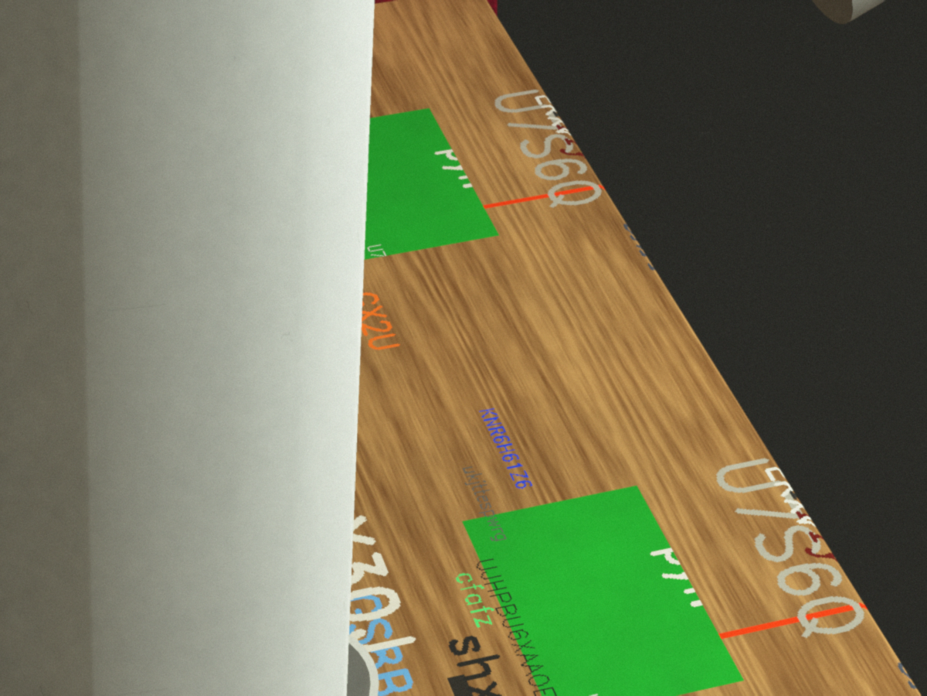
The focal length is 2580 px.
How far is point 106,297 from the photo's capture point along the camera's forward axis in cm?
39.5

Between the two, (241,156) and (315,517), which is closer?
(241,156)

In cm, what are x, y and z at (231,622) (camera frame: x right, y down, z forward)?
(-3.9, 4.6, 43.3)

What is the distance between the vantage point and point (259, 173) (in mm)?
394

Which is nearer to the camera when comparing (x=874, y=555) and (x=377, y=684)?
(x=377, y=684)

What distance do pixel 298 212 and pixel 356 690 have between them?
0.558 m

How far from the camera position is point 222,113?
1.261 ft

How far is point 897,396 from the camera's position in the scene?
271.2 cm

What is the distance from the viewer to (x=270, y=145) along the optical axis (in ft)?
1.289

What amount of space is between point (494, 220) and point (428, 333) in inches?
3.97

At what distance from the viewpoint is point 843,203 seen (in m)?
3.007

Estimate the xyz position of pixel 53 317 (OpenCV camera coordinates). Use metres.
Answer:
(-0.063, -0.005, 0.397)

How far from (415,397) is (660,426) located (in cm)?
11.3

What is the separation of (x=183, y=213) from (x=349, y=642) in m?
0.561

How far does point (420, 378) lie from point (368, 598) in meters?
0.153

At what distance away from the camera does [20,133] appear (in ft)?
1.256

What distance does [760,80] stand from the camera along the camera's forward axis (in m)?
3.234

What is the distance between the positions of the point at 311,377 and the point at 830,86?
9.376ft

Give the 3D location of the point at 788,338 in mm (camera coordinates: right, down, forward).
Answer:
(352, -10, 2798)

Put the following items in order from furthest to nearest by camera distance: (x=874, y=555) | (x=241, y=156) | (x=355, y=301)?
1. (x=874, y=555)
2. (x=355, y=301)
3. (x=241, y=156)

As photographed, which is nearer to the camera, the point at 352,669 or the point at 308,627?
the point at 308,627

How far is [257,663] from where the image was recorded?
0.441m

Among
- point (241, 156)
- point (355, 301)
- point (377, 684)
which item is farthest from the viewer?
point (377, 684)
